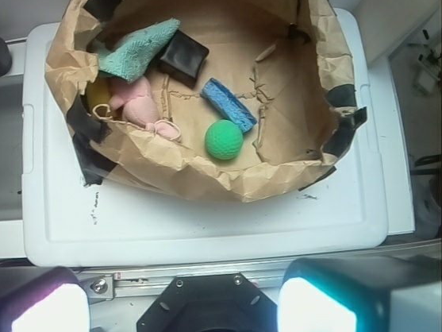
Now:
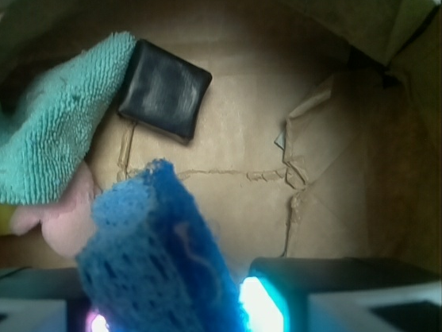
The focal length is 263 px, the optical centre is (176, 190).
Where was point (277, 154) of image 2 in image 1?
[251, 84]
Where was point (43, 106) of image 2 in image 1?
[135, 40]
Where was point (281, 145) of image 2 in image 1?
[253, 79]
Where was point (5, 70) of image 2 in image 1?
[106, 32]
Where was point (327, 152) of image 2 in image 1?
[279, 82]
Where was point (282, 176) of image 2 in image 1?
[255, 95]
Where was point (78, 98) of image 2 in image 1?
[150, 41]
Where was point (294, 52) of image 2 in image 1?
[258, 31]
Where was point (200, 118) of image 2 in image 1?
[207, 65]
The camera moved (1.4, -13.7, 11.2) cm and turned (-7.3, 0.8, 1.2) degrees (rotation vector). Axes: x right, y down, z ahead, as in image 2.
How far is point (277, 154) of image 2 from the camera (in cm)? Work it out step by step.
Match in image 1: (251, 84)
Lens distortion: small
Corrected for the turn = (251, 84) rotated by (7.3, -0.8, -1.2) degrees = (249, 42)
Disparity in y = 42 - 154 = -112 px
Pixels from centre = 42 - 190 = -148 px
Depth = (focal length * move down - pixels from centre * move ahead) / disparity = (263 * (-13.7) - (-148) * 11.2) / (-112) = (-3603.1 - (-1657.6)) / (-112) = -1945.5 / (-112) = 17.4 cm
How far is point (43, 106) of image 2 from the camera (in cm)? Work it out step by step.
Match in image 1: (135, 40)
Lens distortion: small
Corrected for the turn = (135, 40) rotated by (7.3, -0.8, -1.2) degrees = (124, -8)
Disparity in y = -8 - 106 = -114 px
Pixels from centre = -8 - 190 = -198 px
Depth = (focal length * move down - pixels from centre * move ahead) / disparity = (263 * (-13.7) - (-198) * 11.2) / (-114) = (-3603.1 - (-2217.6)) / (-114) = -1385.5 / (-114) = 12.2 cm
